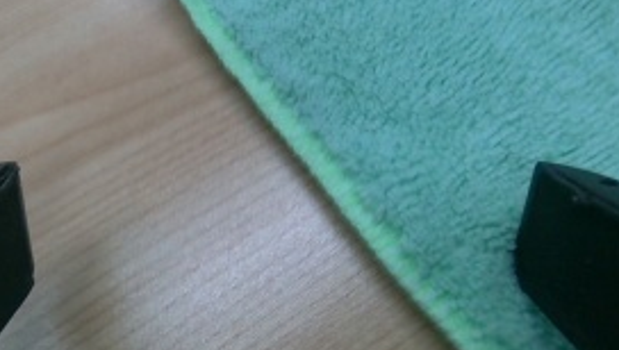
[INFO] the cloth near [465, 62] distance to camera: 11.0 cm
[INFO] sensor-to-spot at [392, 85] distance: 10.7 cm
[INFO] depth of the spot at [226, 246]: 10.3 cm
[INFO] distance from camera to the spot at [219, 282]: 10.0 cm
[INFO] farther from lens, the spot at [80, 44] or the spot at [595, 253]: the spot at [80, 44]
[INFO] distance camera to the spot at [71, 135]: 11.2 cm
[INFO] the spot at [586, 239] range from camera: 7.7 cm
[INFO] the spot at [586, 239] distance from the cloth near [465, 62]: 4.8 cm
